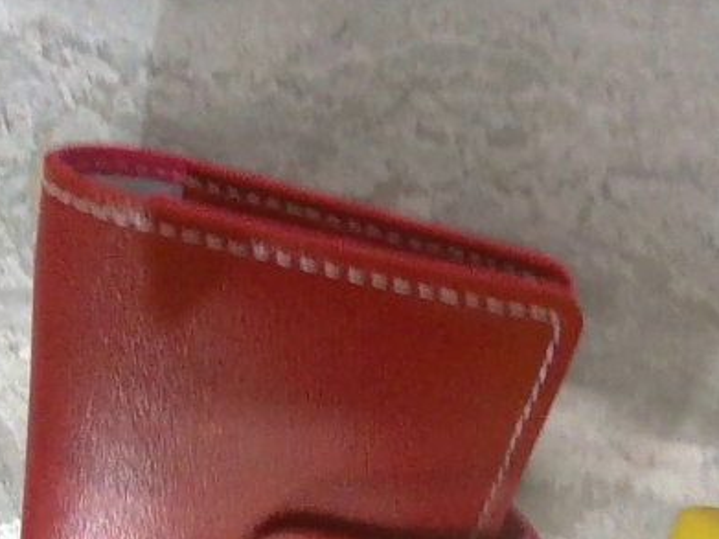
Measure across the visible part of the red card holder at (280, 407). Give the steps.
True span: about 7.1 cm
Opposite edges: (29, 428), (528, 457)
Apparent span = sqrt((528 - 29)^2 + (457 - 428)^2) = 500 px
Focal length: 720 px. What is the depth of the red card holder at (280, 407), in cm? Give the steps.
Depth = focal length * true span / apparent span = 720 * 7.1 / 500 = 10.2 cm
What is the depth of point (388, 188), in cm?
10.4
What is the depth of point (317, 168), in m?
0.105
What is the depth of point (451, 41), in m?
0.096
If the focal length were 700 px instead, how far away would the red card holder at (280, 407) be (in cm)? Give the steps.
Depth = focal length * true span / apparent span = 700 * 7.1 / 500 = 9.9 cm
